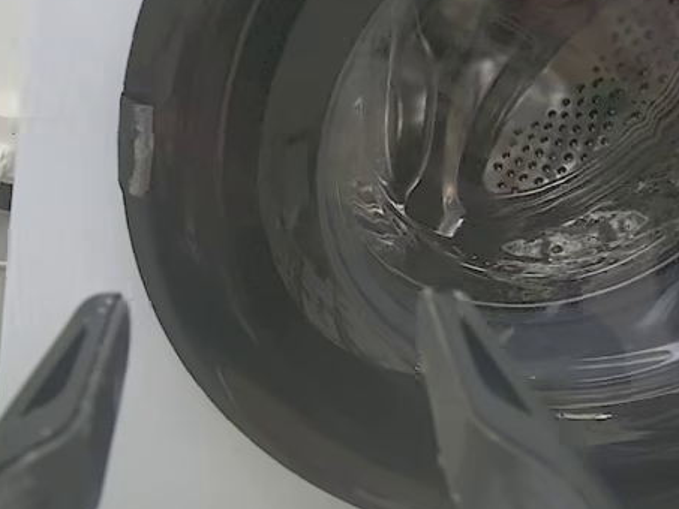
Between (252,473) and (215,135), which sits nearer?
(215,135)

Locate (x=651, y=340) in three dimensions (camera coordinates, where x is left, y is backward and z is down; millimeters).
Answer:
(-195, -471, 54)

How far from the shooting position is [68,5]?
34.7cm

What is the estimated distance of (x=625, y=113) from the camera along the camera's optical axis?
417mm

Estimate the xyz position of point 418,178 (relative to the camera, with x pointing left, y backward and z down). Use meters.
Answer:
(-0.046, -0.435, -0.044)

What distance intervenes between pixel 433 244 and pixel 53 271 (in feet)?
0.755

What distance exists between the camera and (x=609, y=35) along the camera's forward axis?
391mm

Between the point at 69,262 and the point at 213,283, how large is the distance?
0.092 metres

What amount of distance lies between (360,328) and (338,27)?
0.181 m

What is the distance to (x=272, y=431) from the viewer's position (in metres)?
0.442

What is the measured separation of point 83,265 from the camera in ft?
1.380

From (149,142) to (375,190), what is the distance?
0.460 ft

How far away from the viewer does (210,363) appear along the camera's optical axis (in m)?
0.415

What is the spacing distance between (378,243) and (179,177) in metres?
0.136

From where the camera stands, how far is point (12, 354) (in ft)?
1.489

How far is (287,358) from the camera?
0.428 m

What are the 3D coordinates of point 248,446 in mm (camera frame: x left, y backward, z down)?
(62, -494, 131)

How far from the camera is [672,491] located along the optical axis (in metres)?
0.471

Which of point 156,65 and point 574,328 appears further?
point 574,328

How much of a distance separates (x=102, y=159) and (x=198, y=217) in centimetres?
6.3

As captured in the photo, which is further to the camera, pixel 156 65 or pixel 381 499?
pixel 381 499
